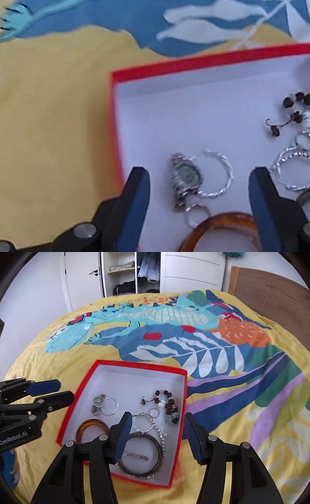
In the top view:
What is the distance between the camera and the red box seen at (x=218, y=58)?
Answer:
It's roughly 24.5 cm from the lens.
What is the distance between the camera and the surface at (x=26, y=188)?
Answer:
It's roughly 22.7 cm from the lens.
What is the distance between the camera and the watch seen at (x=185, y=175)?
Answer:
It's roughly 22.9 cm from the lens.
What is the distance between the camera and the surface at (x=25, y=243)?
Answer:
It's roughly 20.5 cm from the lens.
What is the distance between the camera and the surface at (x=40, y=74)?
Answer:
It's roughly 28.2 cm from the lens.
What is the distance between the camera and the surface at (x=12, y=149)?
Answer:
It's roughly 24.5 cm from the lens.
